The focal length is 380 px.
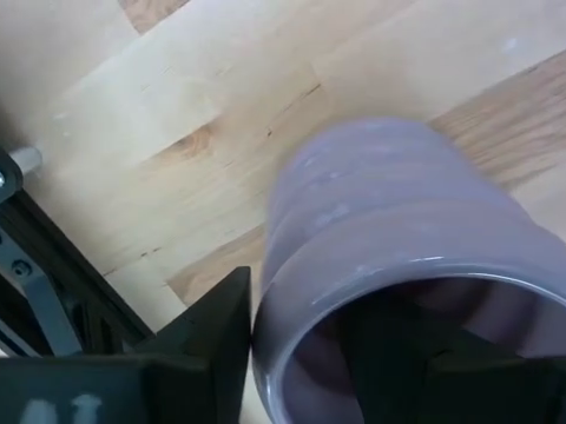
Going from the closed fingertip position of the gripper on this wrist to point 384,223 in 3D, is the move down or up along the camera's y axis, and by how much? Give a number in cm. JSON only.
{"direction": "up", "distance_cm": 1.8}

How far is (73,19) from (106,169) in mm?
66

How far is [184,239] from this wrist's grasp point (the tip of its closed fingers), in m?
0.10

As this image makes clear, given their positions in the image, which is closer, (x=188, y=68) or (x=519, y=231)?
(x=519, y=231)

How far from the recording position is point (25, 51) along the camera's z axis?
155 mm

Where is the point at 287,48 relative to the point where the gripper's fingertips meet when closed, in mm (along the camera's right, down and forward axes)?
(-1, -86, 46)

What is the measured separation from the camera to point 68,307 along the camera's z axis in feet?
0.61

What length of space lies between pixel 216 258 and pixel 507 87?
155 millimetres

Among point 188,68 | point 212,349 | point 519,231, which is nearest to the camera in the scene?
point 212,349

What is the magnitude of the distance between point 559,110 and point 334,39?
0.328ft

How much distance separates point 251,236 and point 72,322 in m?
0.10

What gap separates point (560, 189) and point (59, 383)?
215 mm

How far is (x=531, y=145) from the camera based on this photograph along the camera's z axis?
0.576 ft

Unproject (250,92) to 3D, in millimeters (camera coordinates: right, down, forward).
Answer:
(-14, -51, 164)

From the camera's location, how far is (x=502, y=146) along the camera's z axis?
176 millimetres

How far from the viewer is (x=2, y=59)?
15.6 cm

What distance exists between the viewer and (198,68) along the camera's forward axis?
0.522 ft

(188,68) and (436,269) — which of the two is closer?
(436,269)

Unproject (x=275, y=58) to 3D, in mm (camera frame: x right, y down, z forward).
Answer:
(-3, -63, 158)

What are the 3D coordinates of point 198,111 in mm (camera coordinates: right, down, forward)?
(-38, -45, 168)

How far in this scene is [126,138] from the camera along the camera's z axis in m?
0.17

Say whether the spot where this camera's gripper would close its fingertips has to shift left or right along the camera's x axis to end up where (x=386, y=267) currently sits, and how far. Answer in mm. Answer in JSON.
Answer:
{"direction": "right", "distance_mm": 19}

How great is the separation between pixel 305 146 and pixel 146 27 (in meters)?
0.08

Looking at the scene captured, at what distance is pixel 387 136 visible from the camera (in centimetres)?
14.9

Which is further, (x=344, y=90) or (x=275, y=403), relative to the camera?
(x=344, y=90)

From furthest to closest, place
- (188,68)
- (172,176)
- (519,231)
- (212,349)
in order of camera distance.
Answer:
(172,176)
(188,68)
(519,231)
(212,349)

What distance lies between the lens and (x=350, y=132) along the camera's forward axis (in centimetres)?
15.6
